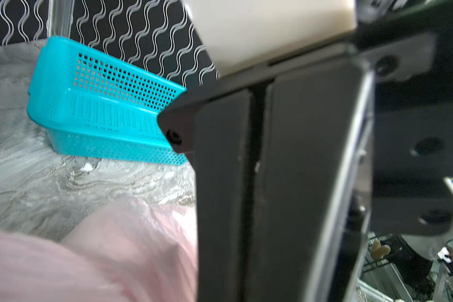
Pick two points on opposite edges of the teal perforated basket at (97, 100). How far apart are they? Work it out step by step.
Physical span ≈ 24.2 cm
Edges: (104, 157), (113, 57)
Span in the image = √((113 - 104)² + (157 - 57)²) = 100 px
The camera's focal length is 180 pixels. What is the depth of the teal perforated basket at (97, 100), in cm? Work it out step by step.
Distance = focal length × physical span / span in the image = 180 × 24.2 / 100 = 43.6 cm
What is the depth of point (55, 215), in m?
0.293
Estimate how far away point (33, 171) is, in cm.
31.0
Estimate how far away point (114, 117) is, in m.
0.481
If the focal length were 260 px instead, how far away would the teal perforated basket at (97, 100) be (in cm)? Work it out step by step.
Distance = focal length × physical span / span in the image = 260 × 24.2 / 100 = 62.9 cm
